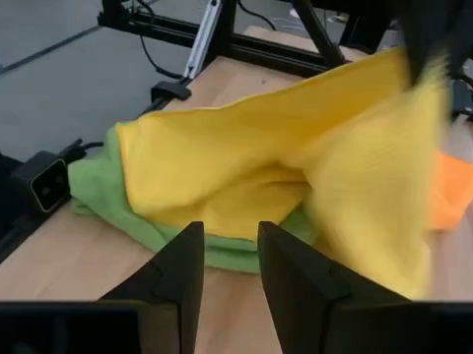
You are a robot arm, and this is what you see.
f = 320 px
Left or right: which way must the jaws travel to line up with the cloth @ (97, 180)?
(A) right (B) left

B

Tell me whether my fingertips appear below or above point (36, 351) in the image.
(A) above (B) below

A

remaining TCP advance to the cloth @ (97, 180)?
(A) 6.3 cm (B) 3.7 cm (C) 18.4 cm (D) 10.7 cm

C

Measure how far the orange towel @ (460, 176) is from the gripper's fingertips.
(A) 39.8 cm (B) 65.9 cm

A

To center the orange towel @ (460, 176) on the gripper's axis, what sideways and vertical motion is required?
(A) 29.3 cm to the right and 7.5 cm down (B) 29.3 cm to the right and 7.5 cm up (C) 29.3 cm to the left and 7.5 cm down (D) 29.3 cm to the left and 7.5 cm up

A

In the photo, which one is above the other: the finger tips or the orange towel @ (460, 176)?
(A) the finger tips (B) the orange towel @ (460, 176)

B

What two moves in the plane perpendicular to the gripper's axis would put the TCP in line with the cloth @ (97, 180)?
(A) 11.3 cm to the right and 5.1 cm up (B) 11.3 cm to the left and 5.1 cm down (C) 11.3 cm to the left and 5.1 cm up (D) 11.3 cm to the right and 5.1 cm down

B

